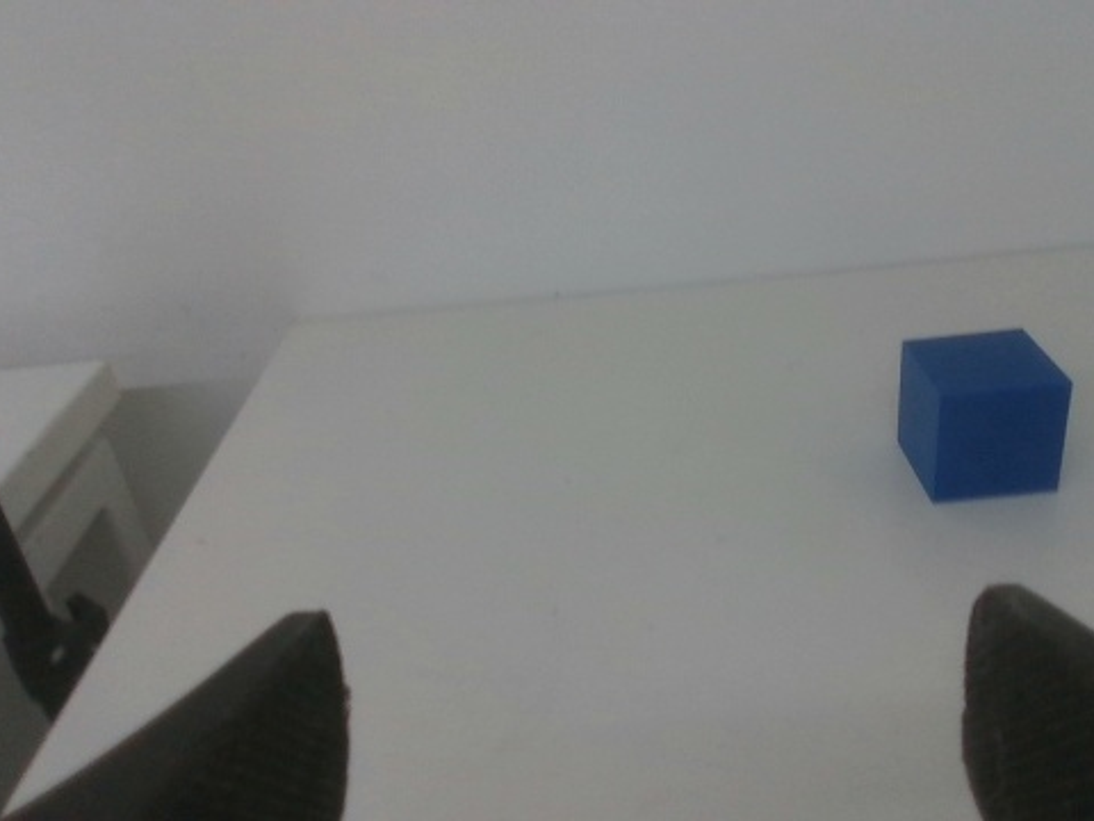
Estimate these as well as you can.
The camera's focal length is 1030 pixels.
(1) To grasp the blue cube, what opening width is needed? Tell me briefly.
Solution: About 6.8 cm, judging by the image.
